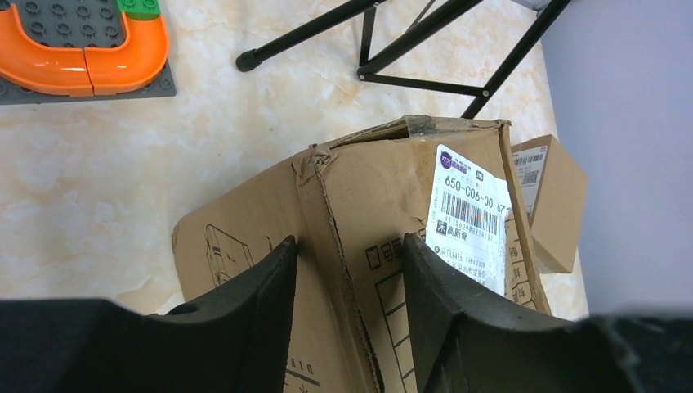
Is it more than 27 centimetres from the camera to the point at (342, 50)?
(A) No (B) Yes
B
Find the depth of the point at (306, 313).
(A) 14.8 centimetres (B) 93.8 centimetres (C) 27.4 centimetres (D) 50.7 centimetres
A
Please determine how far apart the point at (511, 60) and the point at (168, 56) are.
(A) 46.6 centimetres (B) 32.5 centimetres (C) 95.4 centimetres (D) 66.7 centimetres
B
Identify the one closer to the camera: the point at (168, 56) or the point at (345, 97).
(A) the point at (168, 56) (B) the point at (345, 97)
A
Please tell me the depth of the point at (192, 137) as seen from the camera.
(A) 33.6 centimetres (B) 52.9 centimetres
A
